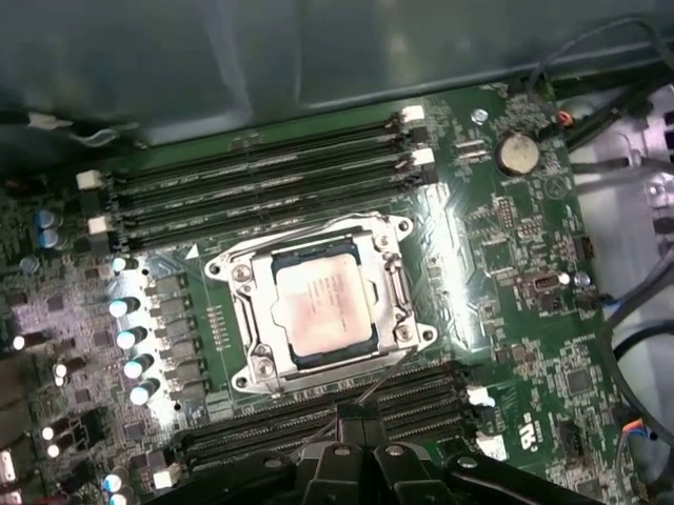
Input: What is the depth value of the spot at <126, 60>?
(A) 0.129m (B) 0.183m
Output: A
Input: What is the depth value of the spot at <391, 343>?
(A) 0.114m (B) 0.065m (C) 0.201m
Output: C
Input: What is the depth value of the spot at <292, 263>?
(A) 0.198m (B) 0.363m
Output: A
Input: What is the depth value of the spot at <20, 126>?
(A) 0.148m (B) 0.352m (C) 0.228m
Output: A
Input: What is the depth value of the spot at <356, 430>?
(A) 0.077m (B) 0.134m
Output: B
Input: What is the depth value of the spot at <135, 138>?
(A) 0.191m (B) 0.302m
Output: A
